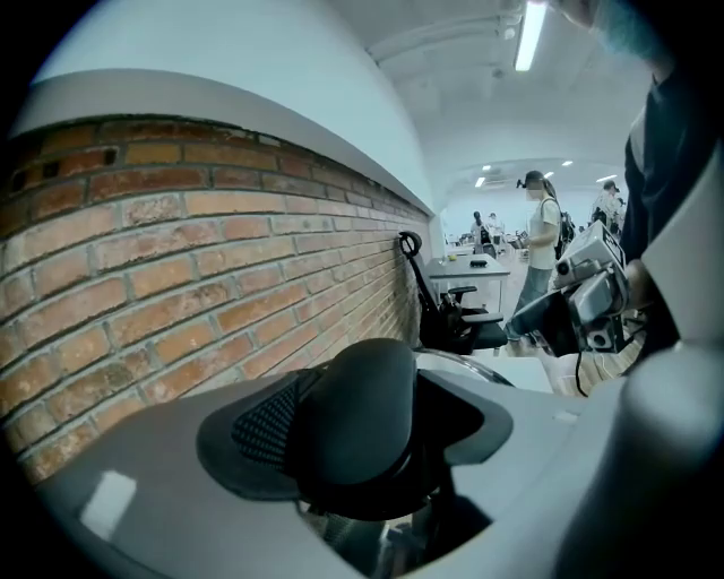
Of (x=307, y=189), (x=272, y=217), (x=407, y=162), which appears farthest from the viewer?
(x=407, y=162)

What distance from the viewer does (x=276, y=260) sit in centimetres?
37.9

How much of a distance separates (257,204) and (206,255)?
0.539 ft

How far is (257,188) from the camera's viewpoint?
0.326 metres

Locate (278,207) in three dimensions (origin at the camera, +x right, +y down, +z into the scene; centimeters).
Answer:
(-20.7, -21.2, 38.0)

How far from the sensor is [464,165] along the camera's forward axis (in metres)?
1.967

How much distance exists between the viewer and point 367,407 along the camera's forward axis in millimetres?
68

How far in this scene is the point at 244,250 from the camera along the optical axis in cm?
31.3

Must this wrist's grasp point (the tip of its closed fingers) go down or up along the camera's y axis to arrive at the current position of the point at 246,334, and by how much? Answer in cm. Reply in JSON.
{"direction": "down", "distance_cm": 3.5}

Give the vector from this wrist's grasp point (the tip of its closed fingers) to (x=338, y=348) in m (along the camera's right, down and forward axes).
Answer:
(-0.083, 0.142, 0.451)

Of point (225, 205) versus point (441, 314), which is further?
point (441, 314)

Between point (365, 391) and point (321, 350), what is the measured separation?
0.455m

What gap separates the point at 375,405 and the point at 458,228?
509.2 centimetres

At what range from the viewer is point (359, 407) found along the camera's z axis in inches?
2.70

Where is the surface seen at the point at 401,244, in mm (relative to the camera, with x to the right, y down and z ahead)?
(263, -308, 1083)

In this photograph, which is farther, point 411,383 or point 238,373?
point 238,373

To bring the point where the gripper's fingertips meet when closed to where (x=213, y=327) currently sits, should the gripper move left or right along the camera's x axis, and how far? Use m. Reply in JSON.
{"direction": "left", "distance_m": 0.281}

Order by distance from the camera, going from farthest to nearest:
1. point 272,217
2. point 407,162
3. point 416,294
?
point 416,294
point 407,162
point 272,217

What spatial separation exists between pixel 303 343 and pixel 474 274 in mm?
1450

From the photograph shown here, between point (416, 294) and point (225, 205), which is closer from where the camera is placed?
point (225, 205)

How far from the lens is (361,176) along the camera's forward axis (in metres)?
0.734

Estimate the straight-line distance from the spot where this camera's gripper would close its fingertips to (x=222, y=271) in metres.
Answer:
0.331

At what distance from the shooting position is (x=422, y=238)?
1918 mm

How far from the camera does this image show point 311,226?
1.567 feet

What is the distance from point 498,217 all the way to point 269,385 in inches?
212.52

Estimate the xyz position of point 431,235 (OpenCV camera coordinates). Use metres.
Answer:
(1.135, -0.900, 2.558)

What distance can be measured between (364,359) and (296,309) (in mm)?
373
